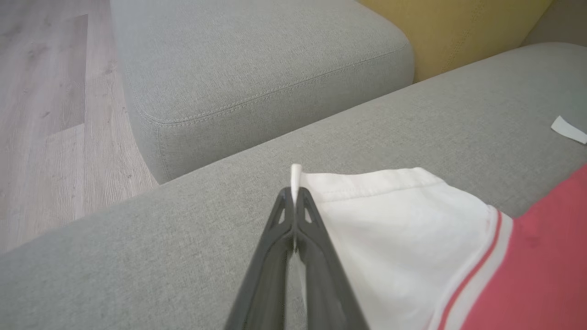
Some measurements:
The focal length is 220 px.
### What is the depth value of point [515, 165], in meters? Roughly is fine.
0.20 m

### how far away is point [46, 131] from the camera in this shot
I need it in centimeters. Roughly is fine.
76 cm

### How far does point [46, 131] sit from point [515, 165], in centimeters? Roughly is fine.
124 cm

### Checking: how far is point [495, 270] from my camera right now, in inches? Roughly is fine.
5 in

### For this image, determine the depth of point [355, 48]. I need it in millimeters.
397 mm

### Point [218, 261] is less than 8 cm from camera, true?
no

